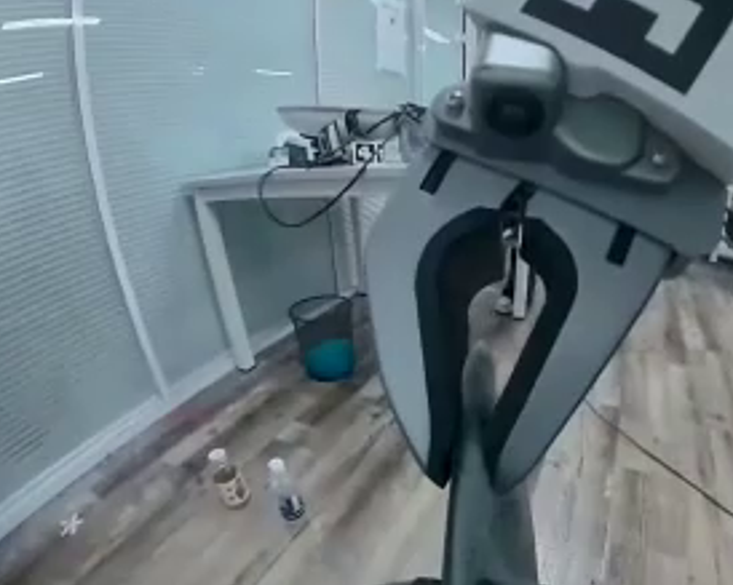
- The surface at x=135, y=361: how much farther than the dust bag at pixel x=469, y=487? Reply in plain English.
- by 1.24 meters
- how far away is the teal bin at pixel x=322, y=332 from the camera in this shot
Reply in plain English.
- Somewhere near 1.52 meters.
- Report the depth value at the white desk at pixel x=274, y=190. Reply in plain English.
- 1.22 meters or so.
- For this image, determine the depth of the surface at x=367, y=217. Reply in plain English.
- Depth: 2.39 meters.
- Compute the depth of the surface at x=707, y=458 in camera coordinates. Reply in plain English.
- I'd estimate 0.86 meters.
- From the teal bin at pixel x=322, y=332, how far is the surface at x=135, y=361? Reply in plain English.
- Close to 0.67 meters.
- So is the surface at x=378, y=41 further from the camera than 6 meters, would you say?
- no
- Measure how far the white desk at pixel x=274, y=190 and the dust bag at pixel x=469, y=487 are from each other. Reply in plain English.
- Somewhere around 1.20 meters.
